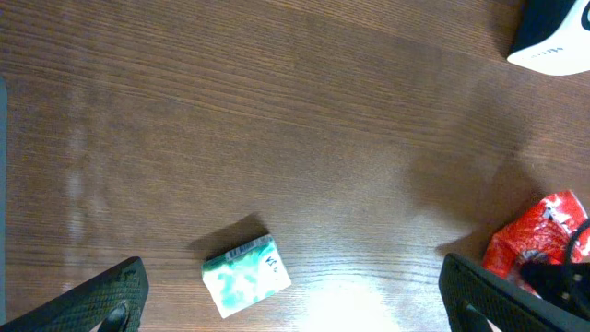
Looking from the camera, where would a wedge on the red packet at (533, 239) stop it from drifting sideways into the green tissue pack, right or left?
left
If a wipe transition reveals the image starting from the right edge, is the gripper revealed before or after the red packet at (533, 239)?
after
